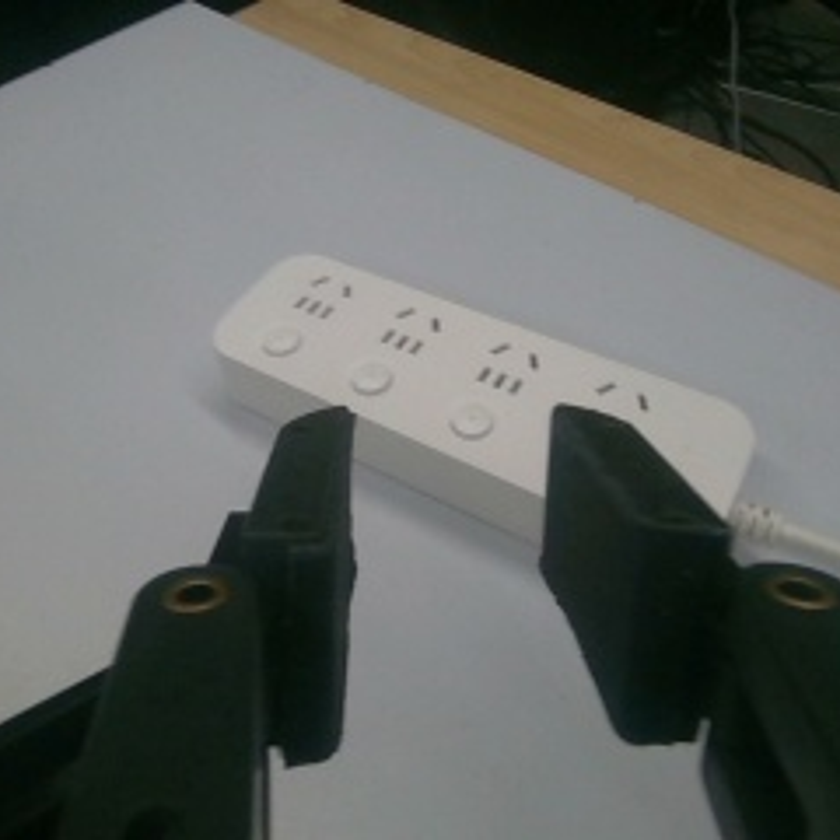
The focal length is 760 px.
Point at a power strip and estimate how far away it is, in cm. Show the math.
Position in the image: (453, 379)
Edges: (445, 497), (508, 323)
Span in pixels = sqrt((508 - 445)^2 + (497 - 323)^2) = 185 px
Real span: about 7.2 cm
Distance = focal length * real span / span in pixels = 760 * 7.2 / 185 = 29.6 cm
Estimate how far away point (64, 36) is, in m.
0.572
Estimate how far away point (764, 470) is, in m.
0.279
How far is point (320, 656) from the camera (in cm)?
7.6
